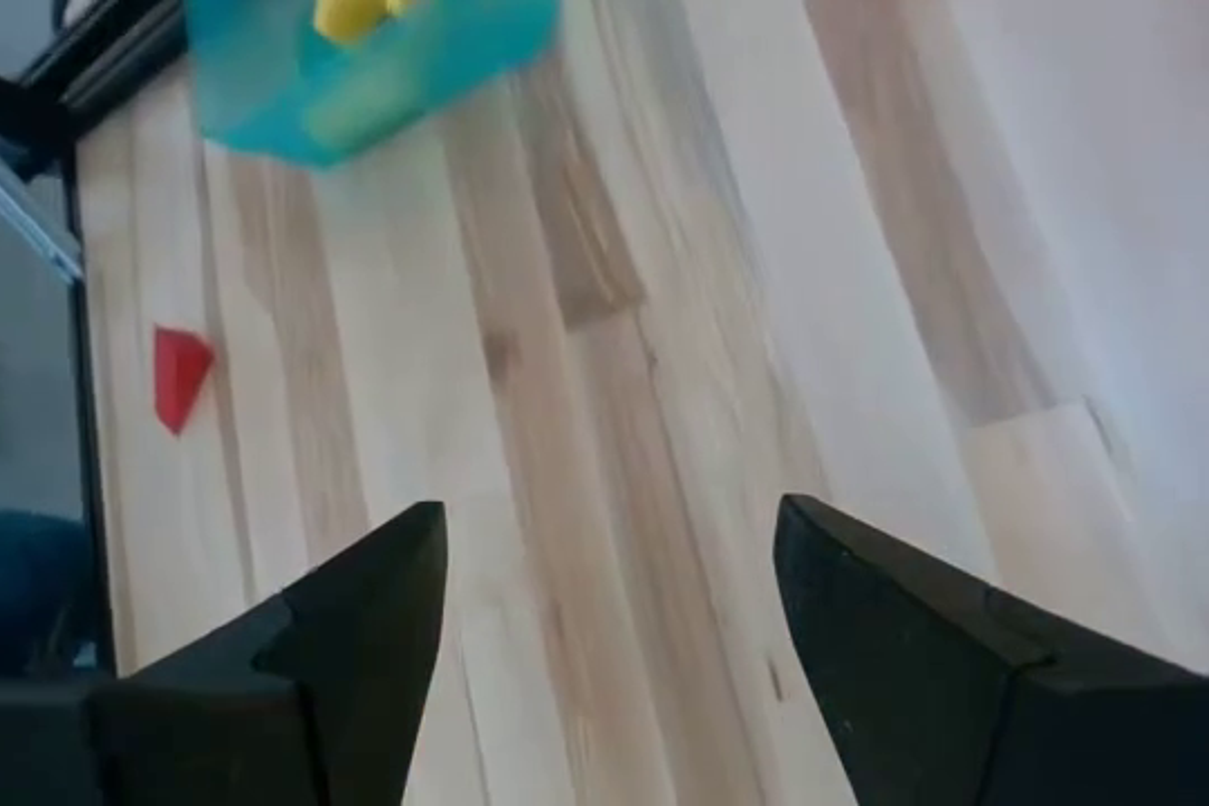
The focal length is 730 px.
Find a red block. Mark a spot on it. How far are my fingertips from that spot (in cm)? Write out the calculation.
Where the fingertips would meet: pixel (610, 531), depth ≈ 10.9 cm
Red block: pixel (182, 350), depth ≈ 43.4 cm
Ahead = object depth − fingertip depth = 43.4 − 10.9 = 32.5 cm
Right of the fingertips ≈ -22.4 cm
Down from the fingertips ≈ -5.3 cm
Distance = √(ahead² + right² + down²) = √(32.5² + (-22.4)² + (-5.3)²) = 39.8 cm
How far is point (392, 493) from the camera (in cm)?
36.3
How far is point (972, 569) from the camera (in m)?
0.236
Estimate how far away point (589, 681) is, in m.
0.300
